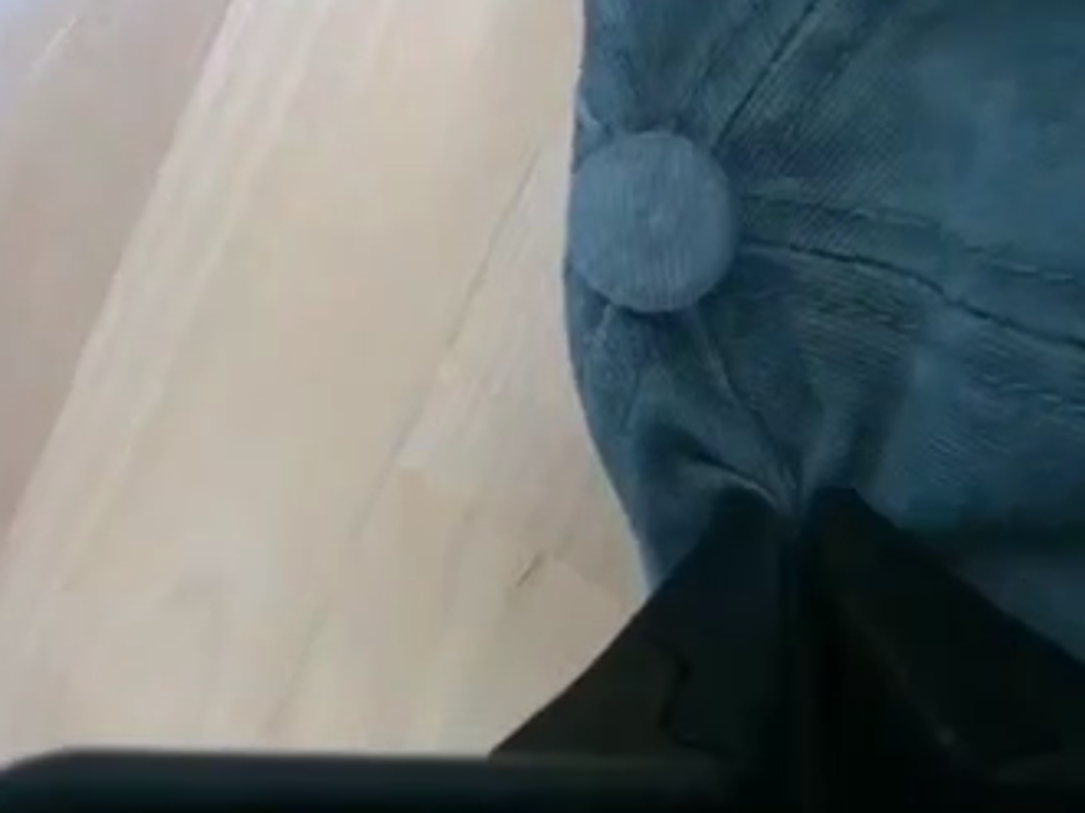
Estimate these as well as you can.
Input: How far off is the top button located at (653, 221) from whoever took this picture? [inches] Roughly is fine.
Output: Depth: 4 in.
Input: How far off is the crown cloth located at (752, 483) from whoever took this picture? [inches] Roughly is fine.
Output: Depth: 4 in.
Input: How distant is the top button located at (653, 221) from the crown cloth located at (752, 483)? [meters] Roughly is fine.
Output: approx 0.03 m
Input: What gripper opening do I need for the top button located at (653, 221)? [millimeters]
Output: I'd say 17 mm.
